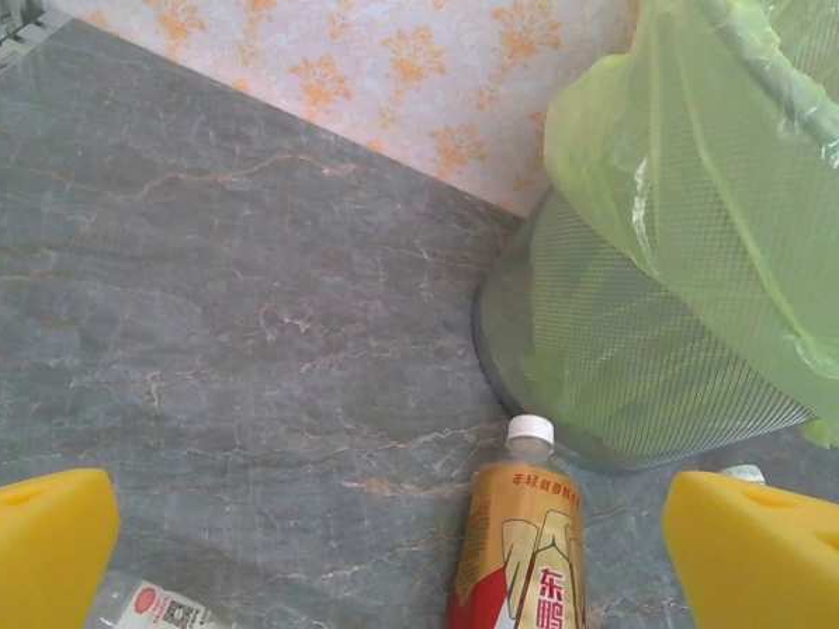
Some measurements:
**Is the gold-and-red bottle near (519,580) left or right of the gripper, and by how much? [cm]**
right: 6.9

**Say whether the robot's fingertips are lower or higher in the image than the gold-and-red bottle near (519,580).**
higher

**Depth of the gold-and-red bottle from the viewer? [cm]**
29.1

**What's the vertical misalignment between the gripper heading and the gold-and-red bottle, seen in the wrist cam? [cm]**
down: 19.2

